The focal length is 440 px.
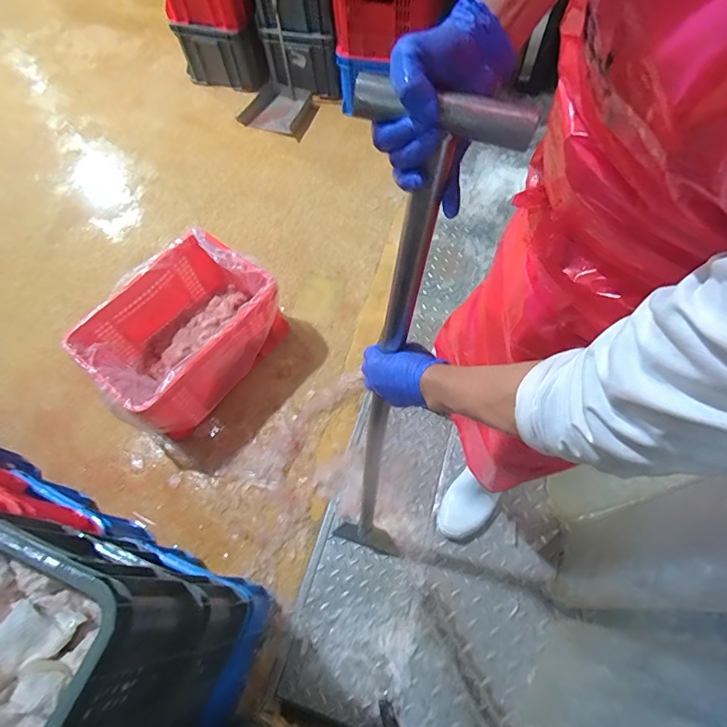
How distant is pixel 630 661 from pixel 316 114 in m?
2.085

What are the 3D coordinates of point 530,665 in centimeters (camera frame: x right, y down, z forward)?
(37.9, 68.3, 100.3)

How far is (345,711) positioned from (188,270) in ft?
4.107

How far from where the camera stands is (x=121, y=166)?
6.114ft

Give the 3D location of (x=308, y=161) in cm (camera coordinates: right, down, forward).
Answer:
(-22.5, -83.3, 182.5)

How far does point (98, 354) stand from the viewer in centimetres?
120.0

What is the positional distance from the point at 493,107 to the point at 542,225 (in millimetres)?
133

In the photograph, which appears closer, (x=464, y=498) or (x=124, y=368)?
(x=464, y=498)

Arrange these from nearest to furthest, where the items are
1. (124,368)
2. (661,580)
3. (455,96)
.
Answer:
(455,96), (661,580), (124,368)

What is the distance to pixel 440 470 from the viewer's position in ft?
4.079

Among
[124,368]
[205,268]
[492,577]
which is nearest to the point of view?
[492,577]

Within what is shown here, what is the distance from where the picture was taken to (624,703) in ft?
2.132

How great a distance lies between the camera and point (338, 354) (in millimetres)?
1423

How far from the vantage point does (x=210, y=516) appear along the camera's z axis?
1207mm

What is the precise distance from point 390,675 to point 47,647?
0.776 metres

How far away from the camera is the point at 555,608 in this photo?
1042mm

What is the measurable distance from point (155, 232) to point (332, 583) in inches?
55.28

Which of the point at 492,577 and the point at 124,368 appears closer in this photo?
the point at 492,577

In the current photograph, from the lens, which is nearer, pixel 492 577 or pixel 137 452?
pixel 492 577

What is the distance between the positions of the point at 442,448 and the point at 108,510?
0.943m

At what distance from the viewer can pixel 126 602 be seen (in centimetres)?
47.9

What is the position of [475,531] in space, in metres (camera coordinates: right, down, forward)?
(0.288, 0.433, 1.142)

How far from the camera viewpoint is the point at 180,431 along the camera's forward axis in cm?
127.2
